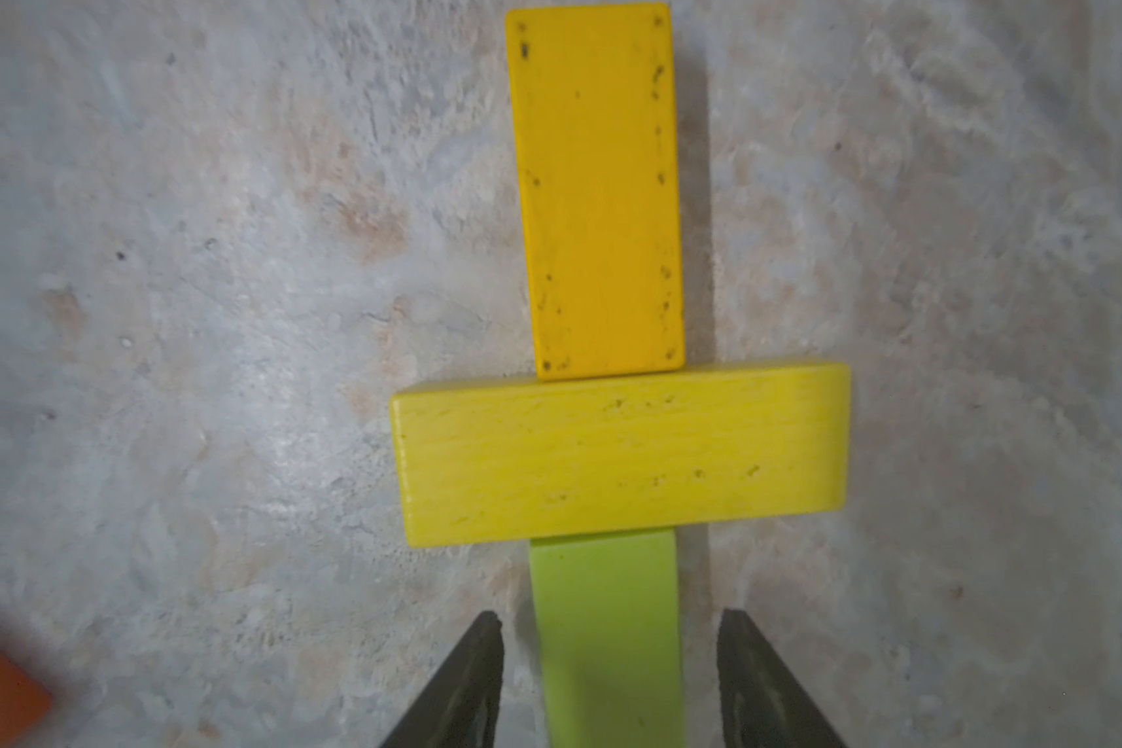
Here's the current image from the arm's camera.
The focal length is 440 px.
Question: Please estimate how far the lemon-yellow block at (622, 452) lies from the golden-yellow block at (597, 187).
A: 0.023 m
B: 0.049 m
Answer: B

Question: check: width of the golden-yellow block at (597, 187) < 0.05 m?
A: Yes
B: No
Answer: A

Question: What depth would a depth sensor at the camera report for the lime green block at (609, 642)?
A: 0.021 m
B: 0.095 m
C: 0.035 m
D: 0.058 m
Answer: B

